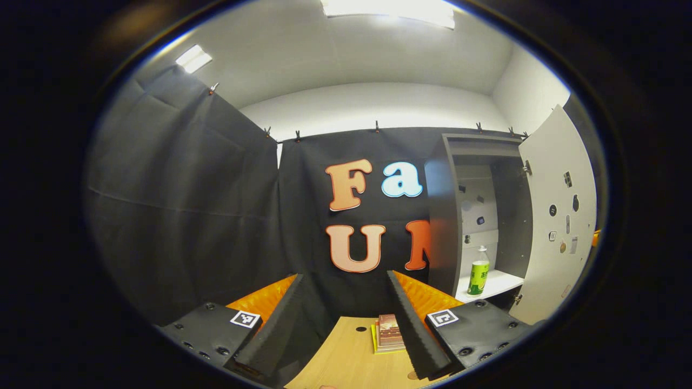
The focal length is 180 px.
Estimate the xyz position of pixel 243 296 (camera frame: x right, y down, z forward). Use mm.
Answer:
(-467, 518, 566)

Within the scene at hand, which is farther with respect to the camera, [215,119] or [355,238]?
[355,238]

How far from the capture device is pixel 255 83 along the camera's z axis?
71.74 inches

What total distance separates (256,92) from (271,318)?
316.8cm

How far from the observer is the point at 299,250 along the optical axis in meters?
1.003

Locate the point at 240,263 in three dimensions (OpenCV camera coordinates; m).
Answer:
(-0.481, 0.348, 0.632)

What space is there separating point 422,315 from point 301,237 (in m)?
1.039

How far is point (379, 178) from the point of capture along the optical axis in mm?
1010

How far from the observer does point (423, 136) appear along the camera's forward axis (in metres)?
1.004

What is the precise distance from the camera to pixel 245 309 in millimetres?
76

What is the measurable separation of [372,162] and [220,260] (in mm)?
1017

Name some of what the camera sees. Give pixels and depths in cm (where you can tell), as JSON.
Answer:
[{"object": "wooden table", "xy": [346, 362]}, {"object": "green label", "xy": [478, 273], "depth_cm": 39.1}, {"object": "grey cabinet", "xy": [440, 216], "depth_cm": 59.9}]

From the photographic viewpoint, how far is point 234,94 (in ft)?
6.397

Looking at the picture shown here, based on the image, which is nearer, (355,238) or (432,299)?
(432,299)

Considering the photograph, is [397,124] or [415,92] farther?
[415,92]

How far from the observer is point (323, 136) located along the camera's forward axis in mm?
1184

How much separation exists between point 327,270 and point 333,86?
265.6 cm

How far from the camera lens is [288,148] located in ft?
3.840
